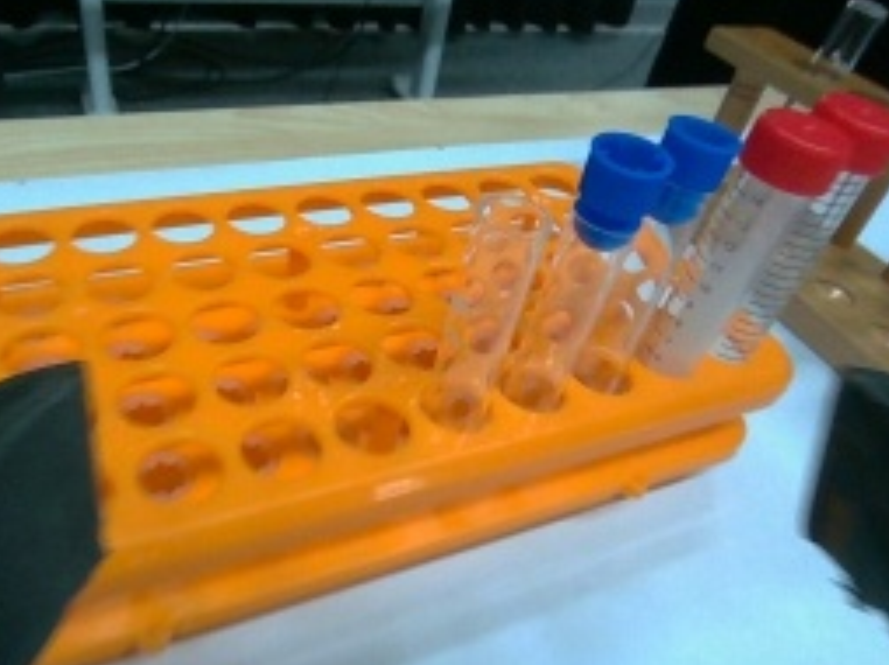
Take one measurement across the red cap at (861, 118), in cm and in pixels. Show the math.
Physical size ≈ 2.0 cm
Edges: (845, 91), (887, 164)
Size in pixels = √((887 − 845)² + (164 − 91)²) = 84 px
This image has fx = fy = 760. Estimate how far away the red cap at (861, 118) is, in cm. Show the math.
Distance = focal length × physical size ÷ size in pixels = 760 × 2.0 ÷ 84 = 18.1 cm
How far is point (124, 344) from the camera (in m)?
0.19
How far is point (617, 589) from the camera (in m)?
0.21
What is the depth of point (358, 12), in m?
2.15
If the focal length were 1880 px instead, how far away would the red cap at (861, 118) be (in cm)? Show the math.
Distance = focal length × physical size ÷ size in pixels = 1880 × 2.0 ÷ 84 = 44.8 cm
